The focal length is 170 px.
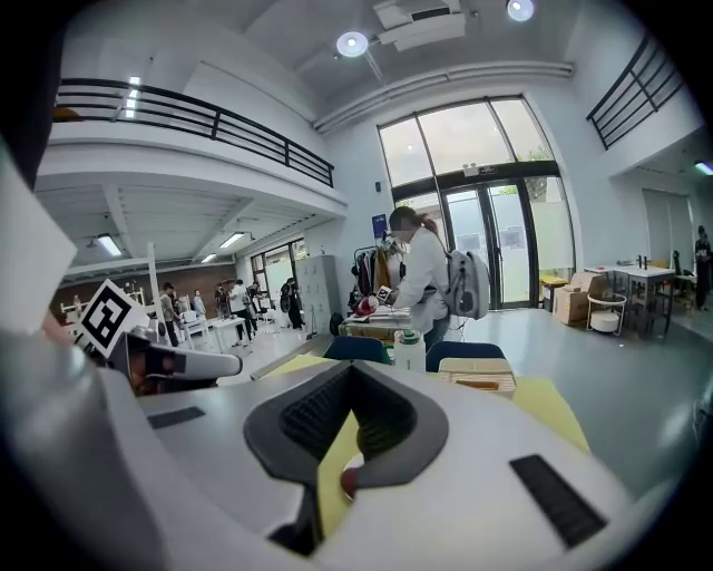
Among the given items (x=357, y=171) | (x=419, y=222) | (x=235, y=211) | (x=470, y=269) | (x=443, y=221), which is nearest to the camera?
(x=470, y=269)

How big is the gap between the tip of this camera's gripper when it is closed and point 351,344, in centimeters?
82.3

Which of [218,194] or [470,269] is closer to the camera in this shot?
[470,269]

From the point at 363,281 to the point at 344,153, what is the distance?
3.157m

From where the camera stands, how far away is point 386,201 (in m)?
3.256

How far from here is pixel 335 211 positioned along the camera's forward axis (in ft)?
11.022

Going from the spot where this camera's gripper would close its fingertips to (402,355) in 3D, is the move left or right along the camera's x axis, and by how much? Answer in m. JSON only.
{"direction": "right", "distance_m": 0.148}

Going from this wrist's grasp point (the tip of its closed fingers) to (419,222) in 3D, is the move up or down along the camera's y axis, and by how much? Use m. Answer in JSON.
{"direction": "up", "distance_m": 0.447}

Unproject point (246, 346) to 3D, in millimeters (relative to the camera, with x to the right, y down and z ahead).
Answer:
(-2673, 1585, 3592)

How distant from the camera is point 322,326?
382.8 centimetres

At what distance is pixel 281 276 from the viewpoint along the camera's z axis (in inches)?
212.74

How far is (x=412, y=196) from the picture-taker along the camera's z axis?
10.529ft

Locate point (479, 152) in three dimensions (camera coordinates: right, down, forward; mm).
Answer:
(2470, -2579, 2390)

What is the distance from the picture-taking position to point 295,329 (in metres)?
4.465

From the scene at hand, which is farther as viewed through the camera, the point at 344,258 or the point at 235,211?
the point at 344,258

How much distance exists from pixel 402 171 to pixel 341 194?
144.7 centimetres

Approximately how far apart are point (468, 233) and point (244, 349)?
5.438 metres

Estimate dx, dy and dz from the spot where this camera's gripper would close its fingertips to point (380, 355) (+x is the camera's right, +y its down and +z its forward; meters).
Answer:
(0.130, 0.304, 0.672)

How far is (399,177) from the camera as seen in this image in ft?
10.756

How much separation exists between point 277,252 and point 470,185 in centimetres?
563.4

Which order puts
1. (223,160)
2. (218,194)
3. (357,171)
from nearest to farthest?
(223,160) < (218,194) < (357,171)

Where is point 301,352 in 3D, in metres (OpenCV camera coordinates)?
(-1.019, 1.343, 2.971)

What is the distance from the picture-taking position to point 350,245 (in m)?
3.748

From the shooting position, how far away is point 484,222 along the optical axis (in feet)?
8.657

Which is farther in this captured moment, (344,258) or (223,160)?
(344,258)

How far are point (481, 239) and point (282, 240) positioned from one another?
5258 millimetres

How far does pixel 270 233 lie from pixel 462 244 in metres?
5.094
